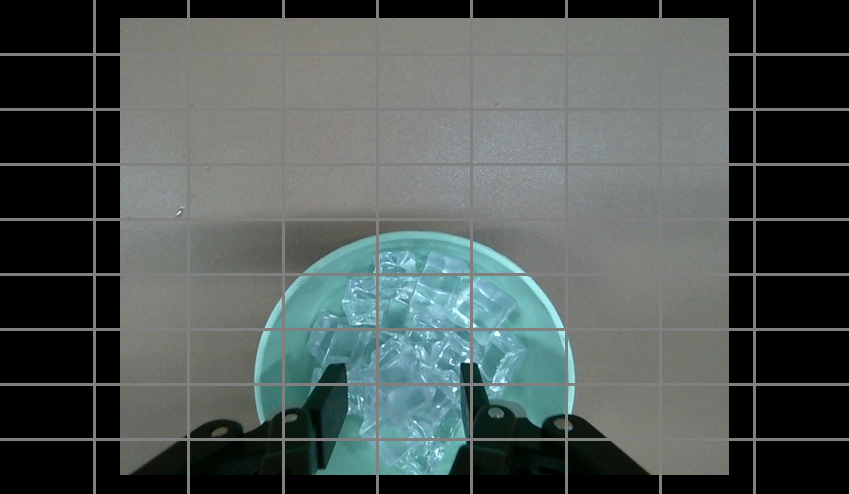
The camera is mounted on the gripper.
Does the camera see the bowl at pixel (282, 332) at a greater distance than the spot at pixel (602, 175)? no
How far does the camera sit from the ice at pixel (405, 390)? 175 millimeters
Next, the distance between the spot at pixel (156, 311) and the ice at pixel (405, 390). 146 millimeters
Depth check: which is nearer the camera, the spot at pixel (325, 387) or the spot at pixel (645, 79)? the spot at pixel (325, 387)
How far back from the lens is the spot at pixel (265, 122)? 189 millimeters
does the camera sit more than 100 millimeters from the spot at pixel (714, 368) yes
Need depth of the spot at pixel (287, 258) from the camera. 199 millimeters
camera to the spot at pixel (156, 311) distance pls 202 millimeters
